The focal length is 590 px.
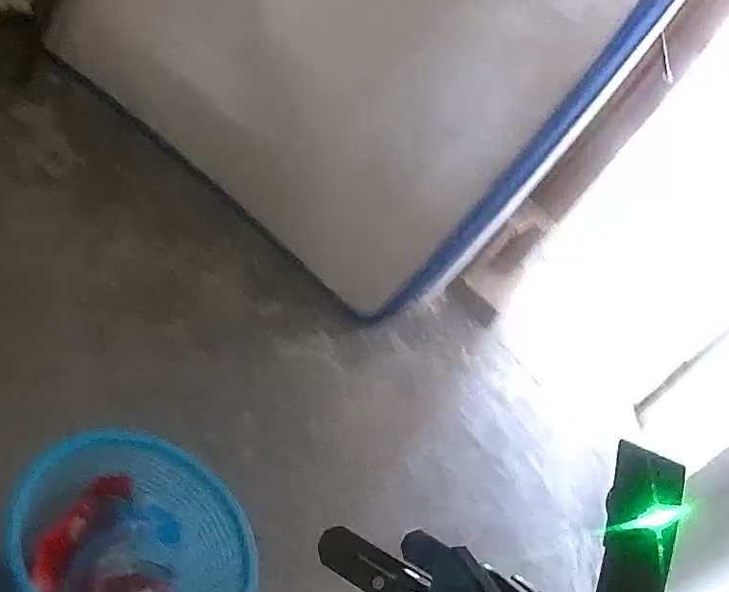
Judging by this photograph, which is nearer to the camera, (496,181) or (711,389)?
(496,181)

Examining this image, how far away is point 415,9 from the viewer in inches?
47.51

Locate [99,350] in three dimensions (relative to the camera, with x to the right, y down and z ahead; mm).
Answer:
(-423, 81, 882)

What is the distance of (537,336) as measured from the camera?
7.015ft

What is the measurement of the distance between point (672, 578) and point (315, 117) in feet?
4.799

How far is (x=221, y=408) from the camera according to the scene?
954 millimetres

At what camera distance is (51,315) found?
86.8 cm

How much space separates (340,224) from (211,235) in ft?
0.981

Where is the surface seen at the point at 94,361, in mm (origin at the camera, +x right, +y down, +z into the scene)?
(-422, 96, 858)

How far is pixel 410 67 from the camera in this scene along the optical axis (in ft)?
4.080

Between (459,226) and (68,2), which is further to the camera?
(68,2)

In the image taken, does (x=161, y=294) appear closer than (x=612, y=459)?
Yes

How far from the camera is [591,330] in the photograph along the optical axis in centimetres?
244.4

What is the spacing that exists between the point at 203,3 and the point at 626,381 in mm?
2163

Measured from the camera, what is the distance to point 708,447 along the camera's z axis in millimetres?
1843

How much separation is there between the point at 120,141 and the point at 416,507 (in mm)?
1128

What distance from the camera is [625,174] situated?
221.3cm
